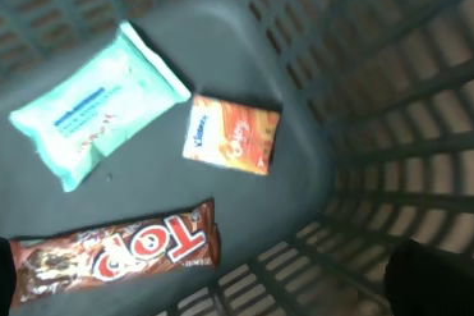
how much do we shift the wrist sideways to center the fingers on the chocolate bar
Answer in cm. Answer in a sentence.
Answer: The lateral shift required before the jaws line up with the chocolate bar is 6.1 cm to the left.
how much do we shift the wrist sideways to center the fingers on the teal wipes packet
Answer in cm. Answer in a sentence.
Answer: The lateral shift required before the jaws line up with the teal wipes packet is 8.0 cm to the left.
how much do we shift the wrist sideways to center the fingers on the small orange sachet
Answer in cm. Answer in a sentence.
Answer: The lateral shift required before the jaws line up with the small orange sachet is 2.9 cm to the right.
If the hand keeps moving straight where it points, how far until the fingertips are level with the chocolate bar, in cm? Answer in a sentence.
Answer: Along the gripper's pointing direction, the chocolate bar lies ahead of the fingertips by 17.8 cm.
